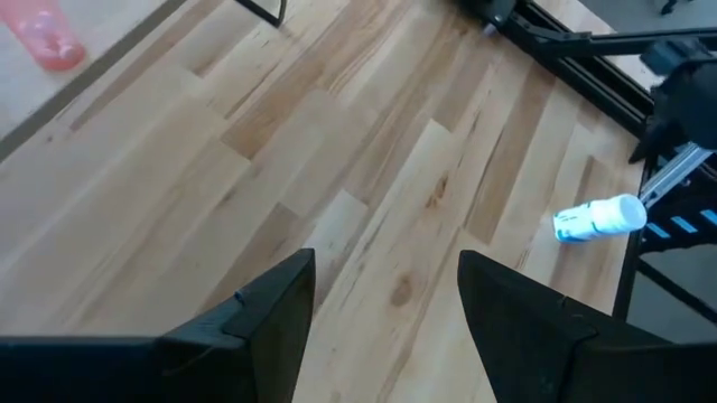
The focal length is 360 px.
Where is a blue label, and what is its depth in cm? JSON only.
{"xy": [599, 218], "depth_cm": 38.8}
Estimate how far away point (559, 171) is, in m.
0.474
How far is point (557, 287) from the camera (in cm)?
42.1
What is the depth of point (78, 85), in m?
0.192
